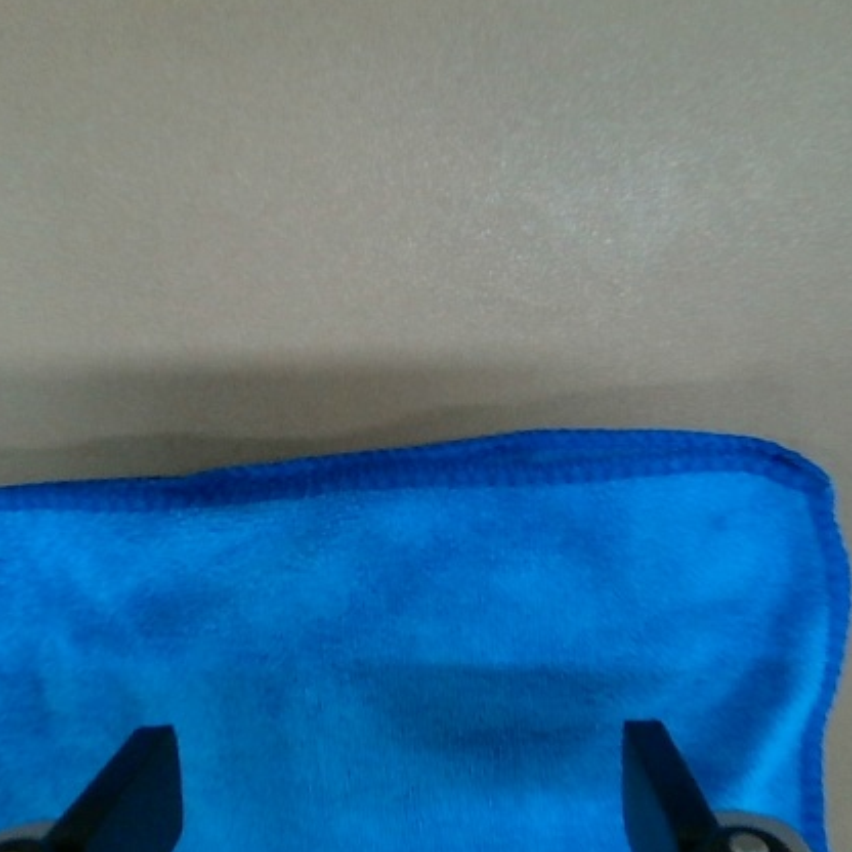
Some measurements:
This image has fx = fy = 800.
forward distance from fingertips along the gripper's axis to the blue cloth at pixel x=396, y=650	2.3 cm
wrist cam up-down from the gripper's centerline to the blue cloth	up 1.1 cm
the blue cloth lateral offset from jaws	left 0.2 cm
